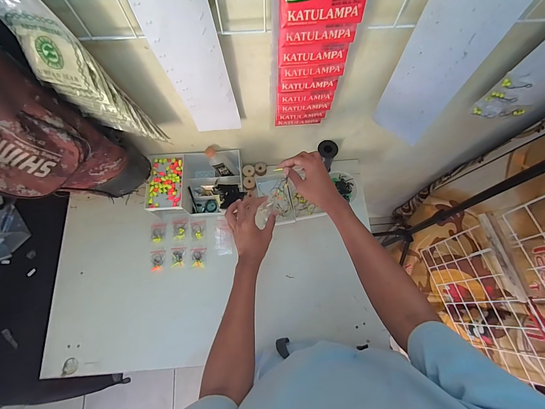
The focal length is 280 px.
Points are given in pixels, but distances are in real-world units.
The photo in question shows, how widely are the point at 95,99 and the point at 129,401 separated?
53.61 inches

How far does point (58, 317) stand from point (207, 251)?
39.0 centimetres

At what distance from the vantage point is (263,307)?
0.656m

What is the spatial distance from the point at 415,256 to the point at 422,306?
0.842m

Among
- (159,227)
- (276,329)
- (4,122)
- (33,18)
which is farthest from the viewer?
(159,227)

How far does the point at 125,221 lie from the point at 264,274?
39.6 centimetres

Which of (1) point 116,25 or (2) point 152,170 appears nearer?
(1) point 116,25

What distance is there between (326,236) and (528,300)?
420 millimetres

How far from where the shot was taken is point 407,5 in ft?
1.231

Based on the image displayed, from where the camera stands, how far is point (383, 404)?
278mm

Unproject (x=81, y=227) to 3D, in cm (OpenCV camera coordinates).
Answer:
(-51.2, 6.1, 73.7)

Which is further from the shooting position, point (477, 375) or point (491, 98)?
point (491, 98)

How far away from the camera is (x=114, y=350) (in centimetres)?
64.4

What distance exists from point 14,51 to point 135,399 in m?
1.398

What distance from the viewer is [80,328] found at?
666 mm

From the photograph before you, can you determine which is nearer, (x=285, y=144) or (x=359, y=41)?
(x=359, y=41)

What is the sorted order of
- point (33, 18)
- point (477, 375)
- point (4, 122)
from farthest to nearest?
1. point (4, 122)
2. point (33, 18)
3. point (477, 375)

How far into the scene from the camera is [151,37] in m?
0.360

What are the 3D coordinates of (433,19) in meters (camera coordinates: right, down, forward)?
(0.207, -0.238, 0.354)

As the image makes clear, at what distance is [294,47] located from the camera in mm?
377

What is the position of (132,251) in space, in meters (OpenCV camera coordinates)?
(-0.361, 0.121, 0.711)

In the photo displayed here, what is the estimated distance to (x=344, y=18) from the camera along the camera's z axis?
340mm

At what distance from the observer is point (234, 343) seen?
0.422m
